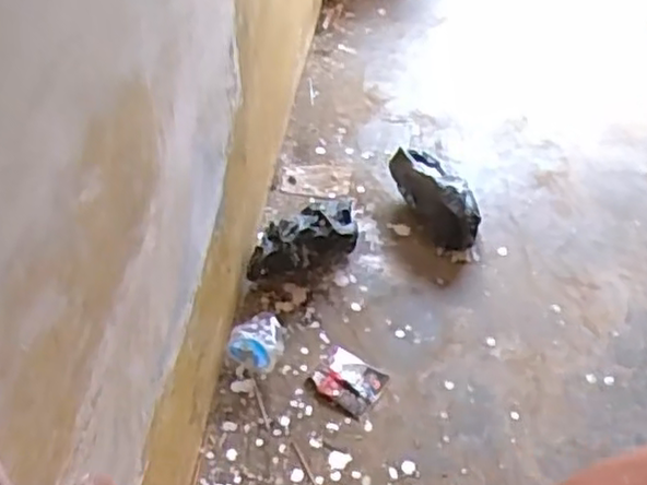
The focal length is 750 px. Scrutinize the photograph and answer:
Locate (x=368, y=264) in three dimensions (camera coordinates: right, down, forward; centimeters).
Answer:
(7.3, 3.6, 121.1)

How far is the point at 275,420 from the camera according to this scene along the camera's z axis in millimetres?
1011

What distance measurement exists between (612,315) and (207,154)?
0.705 meters

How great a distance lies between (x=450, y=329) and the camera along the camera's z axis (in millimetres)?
1131

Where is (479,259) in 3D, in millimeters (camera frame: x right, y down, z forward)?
(255, 28, 1241)

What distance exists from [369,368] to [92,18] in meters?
0.713

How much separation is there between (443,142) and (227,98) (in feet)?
2.139

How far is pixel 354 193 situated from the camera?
132.6cm

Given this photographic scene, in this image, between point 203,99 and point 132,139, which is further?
point 203,99

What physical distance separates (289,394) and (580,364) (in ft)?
1.419

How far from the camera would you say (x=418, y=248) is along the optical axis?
1.251 meters

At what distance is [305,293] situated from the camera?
1166 millimetres

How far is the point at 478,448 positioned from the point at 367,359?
7.51 inches

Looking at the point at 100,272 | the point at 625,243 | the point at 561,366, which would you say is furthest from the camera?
the point at 625,243

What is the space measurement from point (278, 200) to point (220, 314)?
351mm

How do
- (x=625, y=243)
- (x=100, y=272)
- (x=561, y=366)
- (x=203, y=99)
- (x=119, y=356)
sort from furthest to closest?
(x=625, y=243) → (x=561, y=366) → (x=203, y=99) → (x=119, y=356) → (x=100, y=272)

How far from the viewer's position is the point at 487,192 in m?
1.356

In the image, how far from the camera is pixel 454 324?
113.7 cm

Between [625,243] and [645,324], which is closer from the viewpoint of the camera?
[645,324]

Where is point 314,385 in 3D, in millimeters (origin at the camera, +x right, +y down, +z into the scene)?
(-13, 198, 1048)

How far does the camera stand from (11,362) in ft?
1.327

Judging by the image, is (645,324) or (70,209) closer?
(70,209)

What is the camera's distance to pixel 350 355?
107.7 cm
